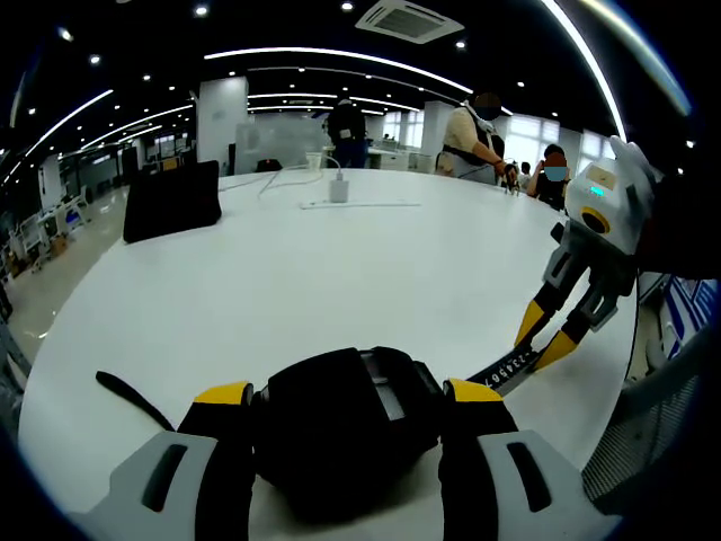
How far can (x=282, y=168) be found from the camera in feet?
3.376

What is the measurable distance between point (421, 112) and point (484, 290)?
22.223ft

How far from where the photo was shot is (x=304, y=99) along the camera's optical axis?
4929 millimetres

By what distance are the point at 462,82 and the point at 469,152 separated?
3.879 meters

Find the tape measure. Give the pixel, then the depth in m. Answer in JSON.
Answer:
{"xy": [344, 434], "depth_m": 0.066}

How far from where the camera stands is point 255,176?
863 millimetres

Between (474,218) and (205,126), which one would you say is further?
(205,126)

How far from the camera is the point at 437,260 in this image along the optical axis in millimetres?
340

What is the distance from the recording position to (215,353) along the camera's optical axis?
0.556 ft

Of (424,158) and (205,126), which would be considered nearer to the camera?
(205,126)

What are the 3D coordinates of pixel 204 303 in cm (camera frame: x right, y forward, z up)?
(-16.2, 21.9, -3.1)

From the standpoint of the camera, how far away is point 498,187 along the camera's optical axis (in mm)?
1367

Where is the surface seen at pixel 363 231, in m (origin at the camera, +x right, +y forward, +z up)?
(0.014, 0.408, 0.074)

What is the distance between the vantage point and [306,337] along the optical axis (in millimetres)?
199

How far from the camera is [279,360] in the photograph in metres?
0.176

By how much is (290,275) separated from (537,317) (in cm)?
27.2

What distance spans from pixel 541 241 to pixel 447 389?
62.9 centimetres

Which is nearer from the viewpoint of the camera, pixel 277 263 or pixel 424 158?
pixel 277 263
